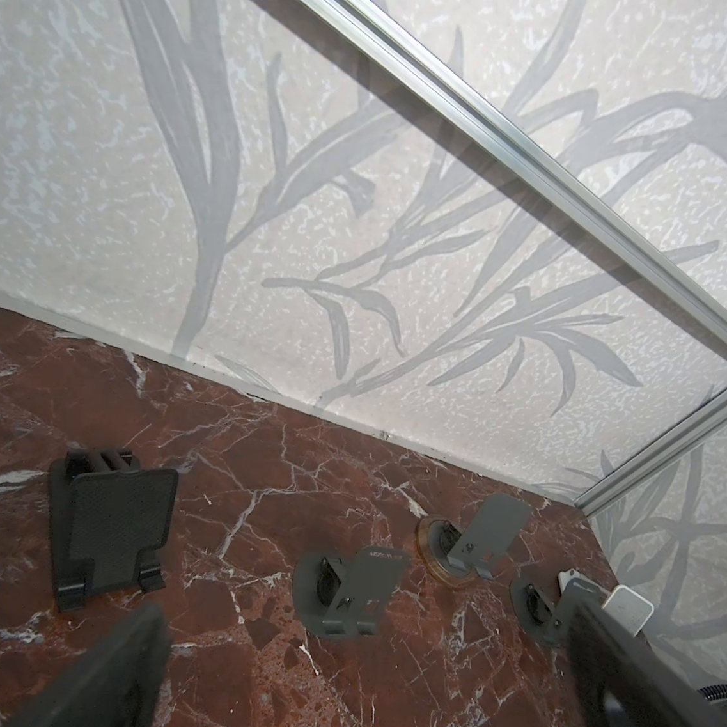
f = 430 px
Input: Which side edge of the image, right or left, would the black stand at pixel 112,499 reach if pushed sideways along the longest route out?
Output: right
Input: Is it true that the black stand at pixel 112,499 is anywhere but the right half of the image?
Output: yes
